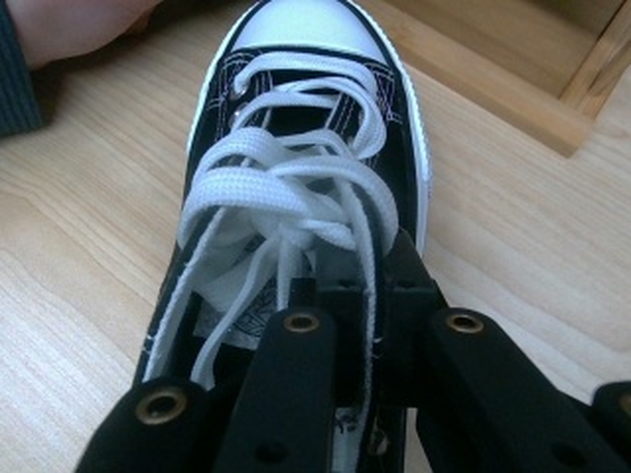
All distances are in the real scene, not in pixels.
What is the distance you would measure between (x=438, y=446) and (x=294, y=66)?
0.124m

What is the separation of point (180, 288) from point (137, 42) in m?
0.193

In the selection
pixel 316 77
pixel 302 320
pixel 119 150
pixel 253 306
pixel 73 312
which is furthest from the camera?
pixel 119 150

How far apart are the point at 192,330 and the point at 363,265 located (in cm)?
5.0

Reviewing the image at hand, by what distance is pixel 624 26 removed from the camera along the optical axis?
0.239 metres

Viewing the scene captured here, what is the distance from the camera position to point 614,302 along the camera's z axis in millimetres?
191

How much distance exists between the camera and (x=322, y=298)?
8.2cm

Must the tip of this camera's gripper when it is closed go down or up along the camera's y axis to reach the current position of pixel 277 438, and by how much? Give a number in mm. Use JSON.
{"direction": "down", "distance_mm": 18}

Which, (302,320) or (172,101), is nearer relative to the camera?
(302,320)

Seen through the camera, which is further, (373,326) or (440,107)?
(440,107)

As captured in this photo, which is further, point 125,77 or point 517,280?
point 125,77

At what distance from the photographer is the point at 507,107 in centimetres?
21.7

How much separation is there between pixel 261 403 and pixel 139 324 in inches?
5.55

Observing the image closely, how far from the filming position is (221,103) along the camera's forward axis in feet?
0.491

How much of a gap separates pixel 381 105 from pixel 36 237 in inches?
6.33

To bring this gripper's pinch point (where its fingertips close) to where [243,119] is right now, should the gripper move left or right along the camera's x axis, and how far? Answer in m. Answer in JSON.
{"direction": "left", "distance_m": 0.032}

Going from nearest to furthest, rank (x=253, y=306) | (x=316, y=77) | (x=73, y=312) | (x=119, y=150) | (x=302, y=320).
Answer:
(x=302, y=320) → (x=253, y=306) → (x=316, y=77) → (x=73, y=312) → (x=119, y=150)

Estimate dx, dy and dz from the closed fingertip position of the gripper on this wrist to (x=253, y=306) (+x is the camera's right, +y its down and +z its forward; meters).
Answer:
(-0.025, 0.012, 0.003)

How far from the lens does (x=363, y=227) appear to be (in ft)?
0.306

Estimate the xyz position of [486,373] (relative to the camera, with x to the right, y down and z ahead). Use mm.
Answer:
(24, 19, 61)

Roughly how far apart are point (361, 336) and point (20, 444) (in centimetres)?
15.6

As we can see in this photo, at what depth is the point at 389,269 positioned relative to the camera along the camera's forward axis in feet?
0.288

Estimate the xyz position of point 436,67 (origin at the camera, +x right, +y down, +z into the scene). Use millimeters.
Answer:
(64, -89, 226)

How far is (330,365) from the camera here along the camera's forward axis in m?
0.063

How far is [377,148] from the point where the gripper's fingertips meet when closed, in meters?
0.044

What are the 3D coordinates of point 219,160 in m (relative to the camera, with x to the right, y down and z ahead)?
(-0.023, -0.018, 0.104)

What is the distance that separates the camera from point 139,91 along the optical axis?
221mm
